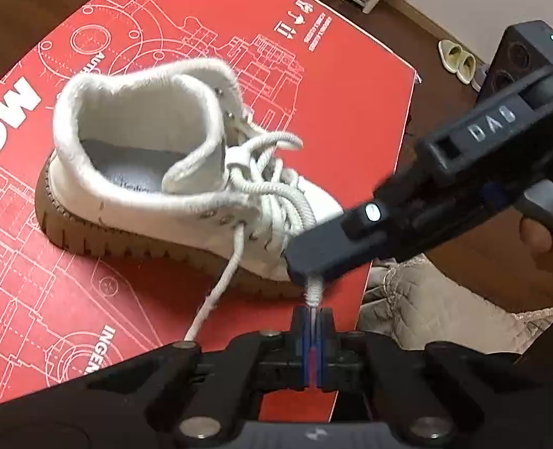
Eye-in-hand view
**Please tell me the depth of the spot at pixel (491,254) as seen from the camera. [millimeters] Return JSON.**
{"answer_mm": 1373}

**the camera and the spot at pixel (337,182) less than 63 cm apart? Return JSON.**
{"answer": true}

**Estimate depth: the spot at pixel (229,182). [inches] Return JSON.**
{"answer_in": 8.1}

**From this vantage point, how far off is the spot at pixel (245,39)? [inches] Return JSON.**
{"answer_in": 16.0}

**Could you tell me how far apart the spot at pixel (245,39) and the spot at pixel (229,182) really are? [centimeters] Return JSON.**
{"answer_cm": 27.4}

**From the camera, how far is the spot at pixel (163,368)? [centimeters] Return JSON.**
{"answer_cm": 8.5}

